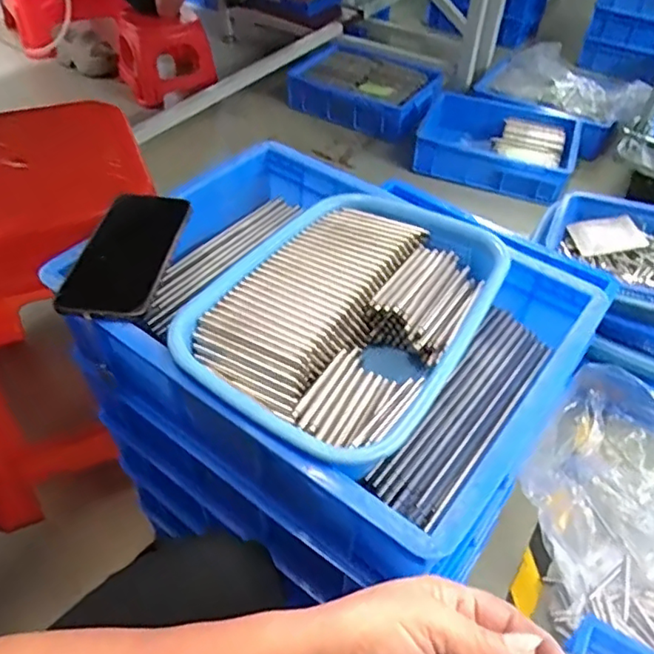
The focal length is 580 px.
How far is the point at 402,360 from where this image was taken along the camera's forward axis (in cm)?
52.6

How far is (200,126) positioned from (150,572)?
141.7 cm

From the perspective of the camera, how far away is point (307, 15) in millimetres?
2091

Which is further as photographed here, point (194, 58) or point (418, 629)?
point (194, 58)

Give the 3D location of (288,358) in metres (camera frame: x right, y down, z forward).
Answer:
(-0.030, 0.024, 0.450)

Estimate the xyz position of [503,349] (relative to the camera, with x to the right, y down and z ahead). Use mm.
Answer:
(161, 21, 532)

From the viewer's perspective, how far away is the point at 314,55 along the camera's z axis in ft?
6.077

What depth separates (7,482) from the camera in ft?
2.482

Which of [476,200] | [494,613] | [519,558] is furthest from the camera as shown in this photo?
[476,200]

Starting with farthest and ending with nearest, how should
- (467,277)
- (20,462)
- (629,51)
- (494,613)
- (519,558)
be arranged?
(629,51)
(519,558)
(20,462)
(467,277)
(494,613)

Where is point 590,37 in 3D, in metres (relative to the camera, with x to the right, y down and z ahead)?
(0.904, -0.992, 1.993)

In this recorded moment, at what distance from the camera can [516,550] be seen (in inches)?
33.61

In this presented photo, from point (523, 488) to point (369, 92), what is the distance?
1.295m

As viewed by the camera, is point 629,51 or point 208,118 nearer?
point 208,118

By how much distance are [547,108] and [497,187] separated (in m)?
0.324

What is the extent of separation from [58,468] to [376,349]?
0.507 m

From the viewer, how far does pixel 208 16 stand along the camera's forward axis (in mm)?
2211

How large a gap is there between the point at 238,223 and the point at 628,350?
657 millimetres

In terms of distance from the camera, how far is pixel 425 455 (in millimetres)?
460

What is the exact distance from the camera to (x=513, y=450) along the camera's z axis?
1.327ft

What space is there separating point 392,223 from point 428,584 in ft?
1.151

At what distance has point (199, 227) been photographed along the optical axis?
61.9cm

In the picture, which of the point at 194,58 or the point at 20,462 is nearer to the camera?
the point at 20,462
